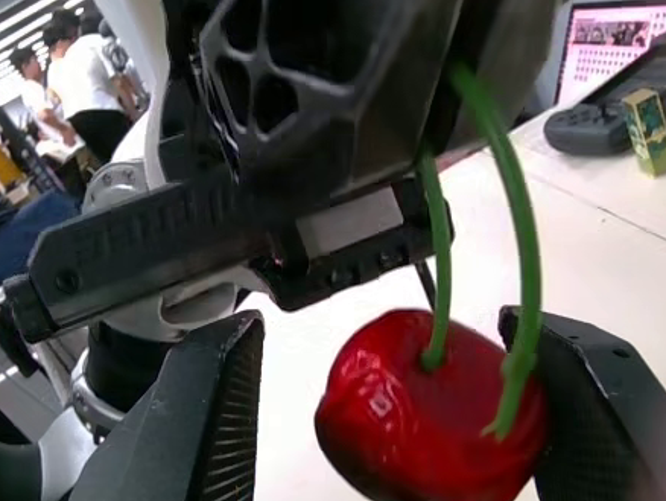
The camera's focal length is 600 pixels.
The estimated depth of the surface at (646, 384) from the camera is 69 mm.
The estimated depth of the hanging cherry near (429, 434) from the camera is 69 mm.
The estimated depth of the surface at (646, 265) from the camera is 417 mm.
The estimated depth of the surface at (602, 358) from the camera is 72 mm.
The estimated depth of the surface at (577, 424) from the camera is 71 mm.
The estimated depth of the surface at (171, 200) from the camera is 106 mm.
